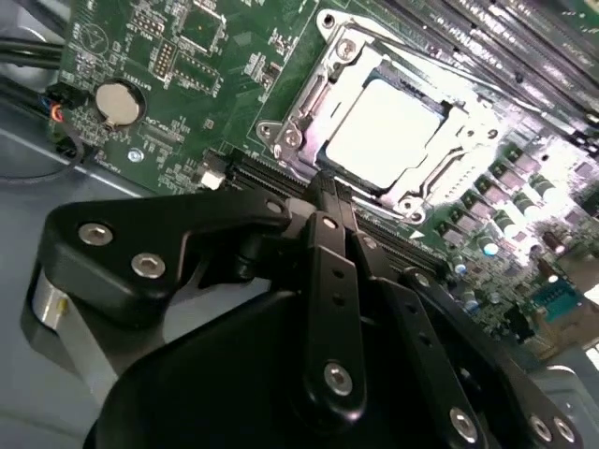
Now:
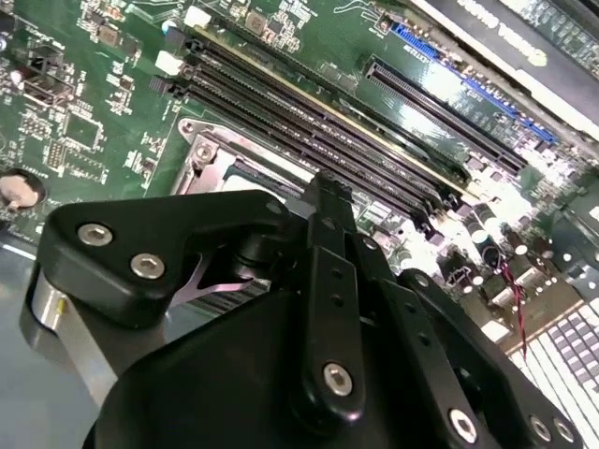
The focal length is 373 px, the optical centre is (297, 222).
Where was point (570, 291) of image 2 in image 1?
out of view
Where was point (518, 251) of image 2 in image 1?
out of view
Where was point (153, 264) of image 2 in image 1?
on the gripper
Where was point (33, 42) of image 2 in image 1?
out of view
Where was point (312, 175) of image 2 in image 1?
[462, 83]
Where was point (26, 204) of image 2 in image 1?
[123, 122]
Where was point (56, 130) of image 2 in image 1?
[170, 26]
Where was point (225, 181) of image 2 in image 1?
[364, 88]
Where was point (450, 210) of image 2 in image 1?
out of view
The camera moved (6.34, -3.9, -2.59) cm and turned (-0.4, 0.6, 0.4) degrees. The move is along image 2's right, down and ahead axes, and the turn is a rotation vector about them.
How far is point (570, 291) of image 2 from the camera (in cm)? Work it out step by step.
In image 1: out of view, so can't triangulate
Estimated depth ≈ 19.1 cm
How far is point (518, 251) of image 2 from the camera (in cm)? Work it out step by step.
In image 1: out of view, so can't triangulate
Estimated depth ≈ 20.0 cm
